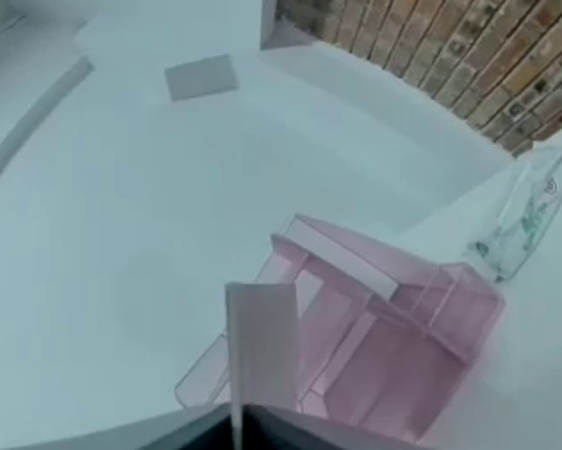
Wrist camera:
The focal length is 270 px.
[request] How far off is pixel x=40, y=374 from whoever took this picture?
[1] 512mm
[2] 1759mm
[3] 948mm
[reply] 1
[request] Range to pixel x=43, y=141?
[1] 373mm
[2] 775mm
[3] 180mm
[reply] 2
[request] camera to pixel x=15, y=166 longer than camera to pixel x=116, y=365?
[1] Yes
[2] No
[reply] 1
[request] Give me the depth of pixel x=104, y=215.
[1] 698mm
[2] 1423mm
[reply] 1
